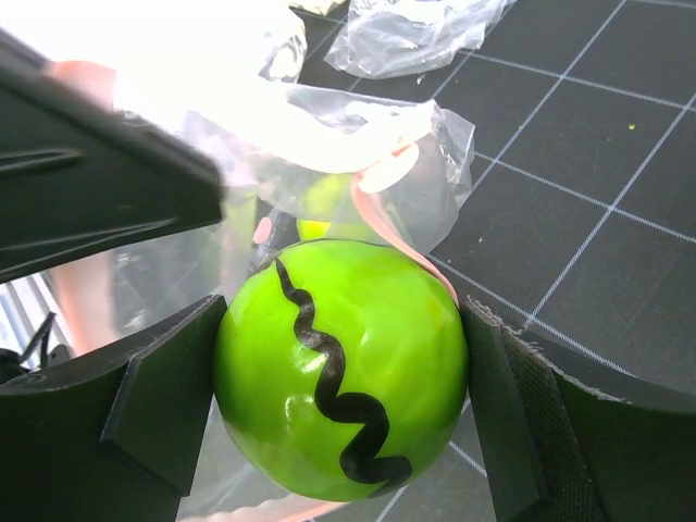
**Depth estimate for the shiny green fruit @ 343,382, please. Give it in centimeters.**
10.1 cm.

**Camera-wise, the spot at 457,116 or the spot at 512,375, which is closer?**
The spot at 512,375.

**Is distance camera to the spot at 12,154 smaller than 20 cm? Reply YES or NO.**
YES.

